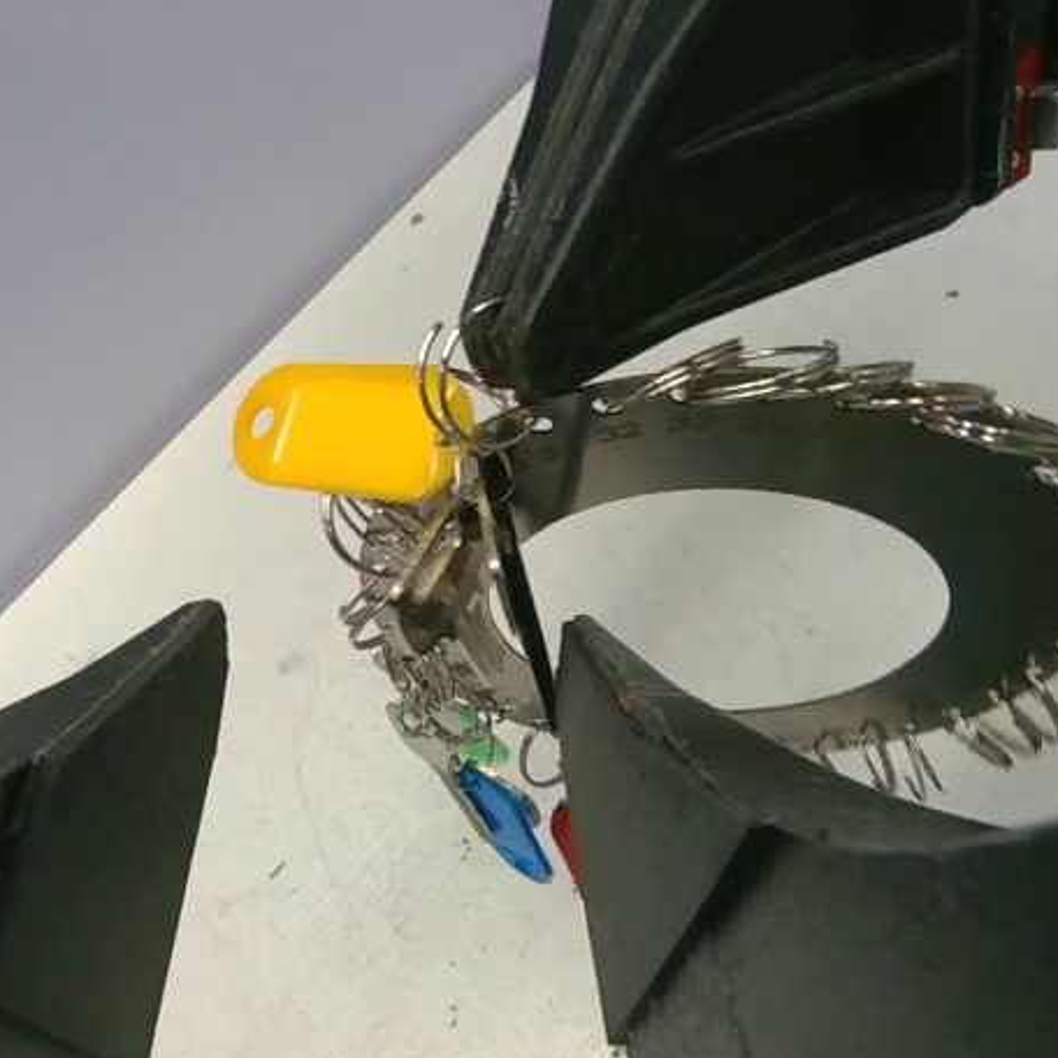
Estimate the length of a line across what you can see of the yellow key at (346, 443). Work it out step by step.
Actual size ~ 2.1 cm
Edge pixels: (346, 365), (346, 495)
Size in the image = 495 - 365 = 130 px
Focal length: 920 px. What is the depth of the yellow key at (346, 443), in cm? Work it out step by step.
Distance = focal length * actual size / size in the image = 920 * 2.1 / 130 = 14.9 cm
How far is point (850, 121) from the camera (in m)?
0.14
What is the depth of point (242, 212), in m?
0.72
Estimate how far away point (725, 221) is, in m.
0.14
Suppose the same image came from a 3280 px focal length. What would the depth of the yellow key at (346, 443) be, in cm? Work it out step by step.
Distance = focal length * actual size / size in the image = 3280 * 2.1 / 130 = 53.0 cm
